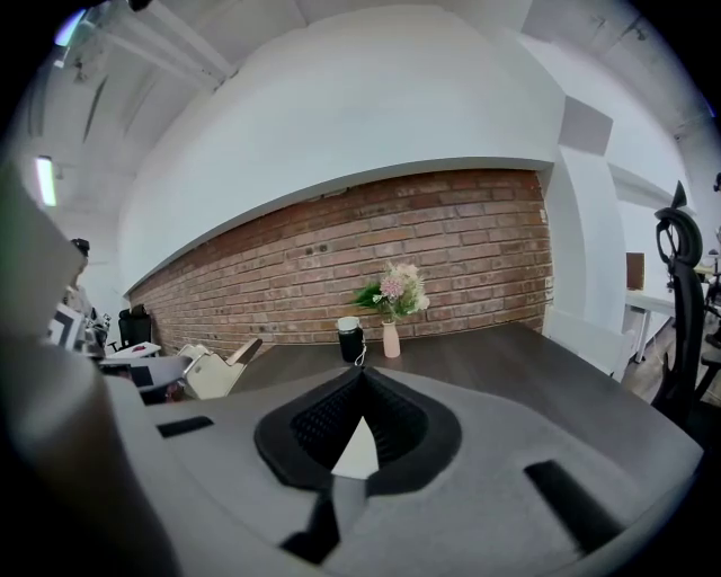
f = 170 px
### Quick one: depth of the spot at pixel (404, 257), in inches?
26.7 inches, roughly.

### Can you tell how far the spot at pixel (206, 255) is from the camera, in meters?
That's 0.905 meters.

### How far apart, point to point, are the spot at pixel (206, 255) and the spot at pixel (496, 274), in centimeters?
Roughly 165.3 centimeters.

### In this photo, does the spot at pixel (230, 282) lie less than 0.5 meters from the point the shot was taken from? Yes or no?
no

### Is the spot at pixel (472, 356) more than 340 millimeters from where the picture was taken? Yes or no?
yes

